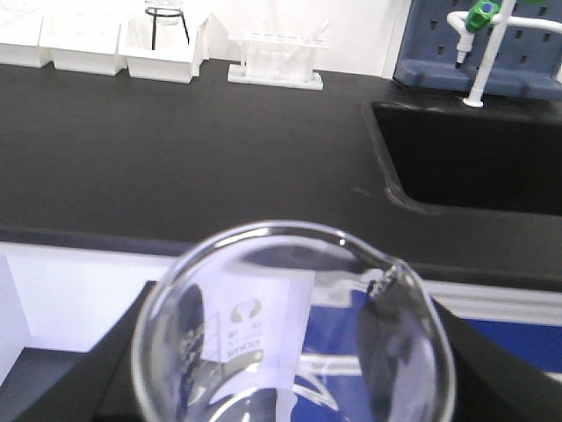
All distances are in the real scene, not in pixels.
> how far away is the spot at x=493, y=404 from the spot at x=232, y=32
approximately 40.4 inches
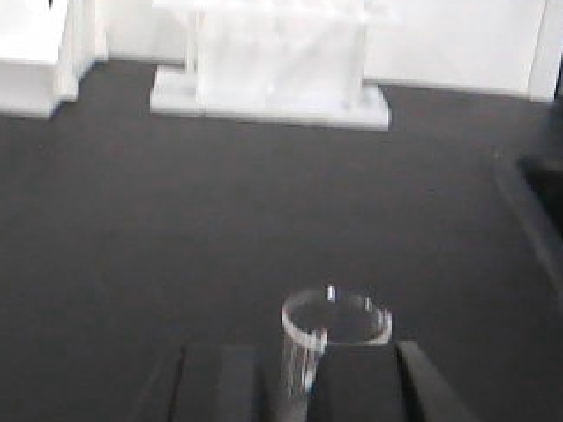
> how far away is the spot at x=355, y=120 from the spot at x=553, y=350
approximately 13.9 inches
